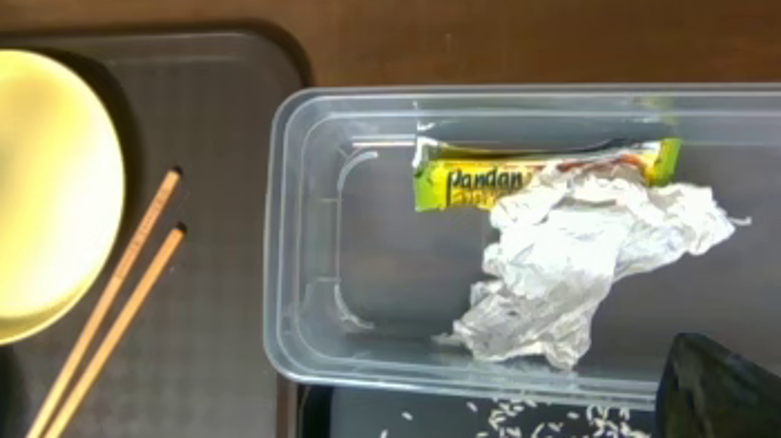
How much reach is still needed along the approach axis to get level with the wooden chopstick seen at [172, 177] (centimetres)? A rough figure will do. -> 33 cm
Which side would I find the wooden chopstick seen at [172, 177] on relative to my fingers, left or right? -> left
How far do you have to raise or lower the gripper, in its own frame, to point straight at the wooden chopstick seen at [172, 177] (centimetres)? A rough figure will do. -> down by 14 cm
